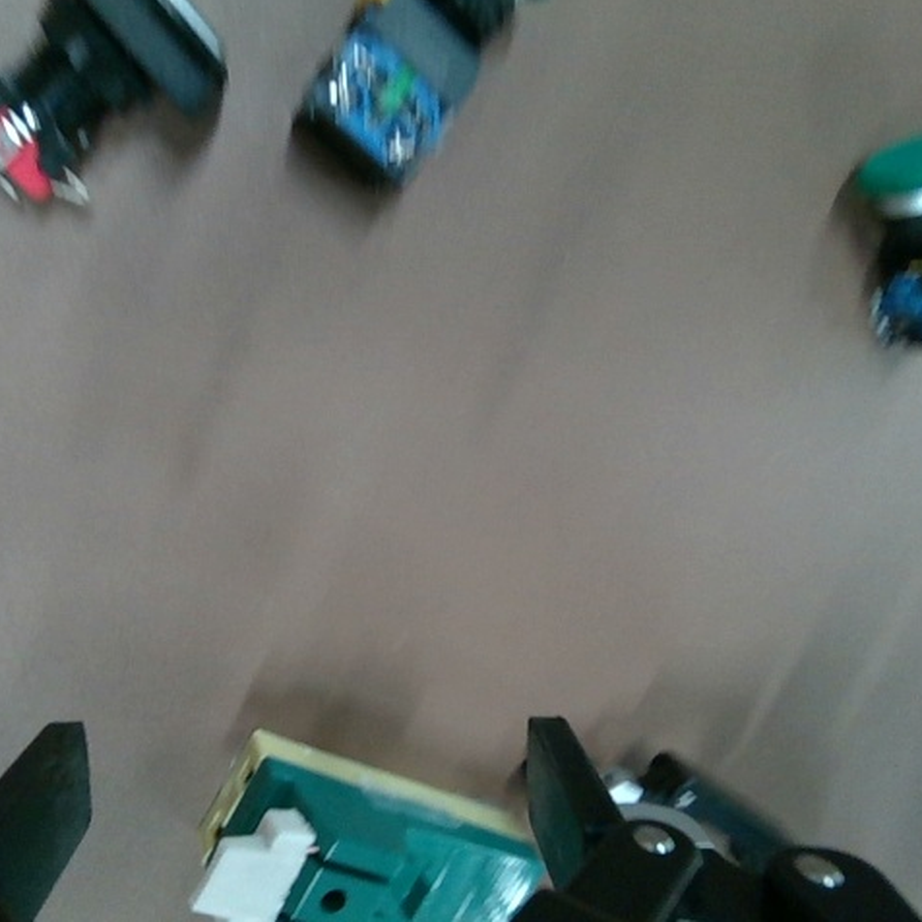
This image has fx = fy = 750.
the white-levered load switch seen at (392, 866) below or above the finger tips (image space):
below
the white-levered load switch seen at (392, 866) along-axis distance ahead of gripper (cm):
6.0
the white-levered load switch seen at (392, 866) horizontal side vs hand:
right
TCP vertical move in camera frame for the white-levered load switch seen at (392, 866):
down
